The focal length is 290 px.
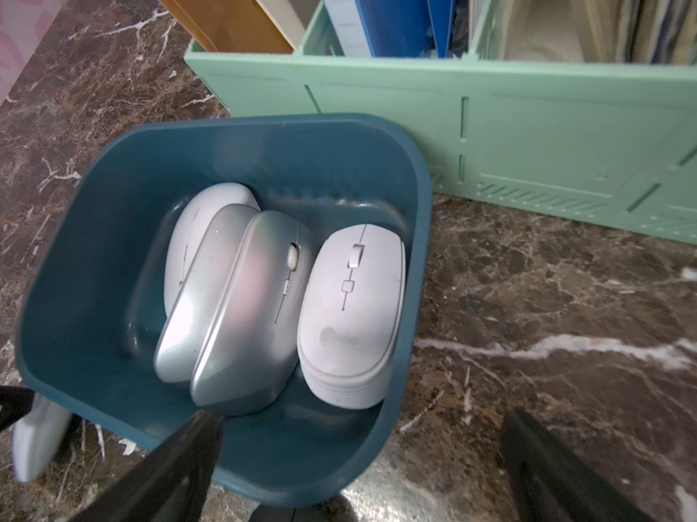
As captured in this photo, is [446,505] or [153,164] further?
[153,164]

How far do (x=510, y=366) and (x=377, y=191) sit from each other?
12.3 cm

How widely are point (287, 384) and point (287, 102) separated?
160mm

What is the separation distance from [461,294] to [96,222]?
25.7 cm

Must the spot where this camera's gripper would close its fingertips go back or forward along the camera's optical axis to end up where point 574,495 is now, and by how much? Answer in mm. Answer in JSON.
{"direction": "back", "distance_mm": 32}

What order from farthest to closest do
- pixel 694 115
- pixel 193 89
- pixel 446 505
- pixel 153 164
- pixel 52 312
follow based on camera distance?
pixel 193 89, pixel 153 164, pixel 52 312, pixel 446 505, pixel 694 115

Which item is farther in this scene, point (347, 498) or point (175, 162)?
point (175, 162)

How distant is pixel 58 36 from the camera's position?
19.37 inches

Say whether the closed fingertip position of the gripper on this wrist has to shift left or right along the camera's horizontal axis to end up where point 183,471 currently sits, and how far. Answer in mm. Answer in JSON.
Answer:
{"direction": "left", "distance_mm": 47}

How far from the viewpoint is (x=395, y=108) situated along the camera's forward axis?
14.0cm

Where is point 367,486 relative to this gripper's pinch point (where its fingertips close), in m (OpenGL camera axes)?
(0.007, -0.063, -0.063)

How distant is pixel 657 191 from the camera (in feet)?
0.403

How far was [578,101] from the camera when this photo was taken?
10.2cm

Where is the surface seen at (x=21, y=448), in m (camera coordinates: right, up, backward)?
(-0.219, -0.117, -0.200)

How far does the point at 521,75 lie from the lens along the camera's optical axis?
0.102 metres

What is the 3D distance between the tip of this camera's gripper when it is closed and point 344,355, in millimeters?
53

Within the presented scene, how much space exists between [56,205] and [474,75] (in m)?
0.444

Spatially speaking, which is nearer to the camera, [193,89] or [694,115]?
[694,115]

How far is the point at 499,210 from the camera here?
0.584 feet

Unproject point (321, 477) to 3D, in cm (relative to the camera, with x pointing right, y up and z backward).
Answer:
(-1.0, -7.4, -10.7)

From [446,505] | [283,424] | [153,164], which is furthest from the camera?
[153,164]

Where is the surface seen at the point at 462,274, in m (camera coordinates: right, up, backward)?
(0.069, -0.008, -0.174)

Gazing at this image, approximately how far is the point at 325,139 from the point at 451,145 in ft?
0.225

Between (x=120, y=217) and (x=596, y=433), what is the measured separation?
0.323 metres

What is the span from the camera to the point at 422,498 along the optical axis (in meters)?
0.148

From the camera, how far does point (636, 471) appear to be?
0.125 m

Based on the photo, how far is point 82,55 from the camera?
1.444 feet
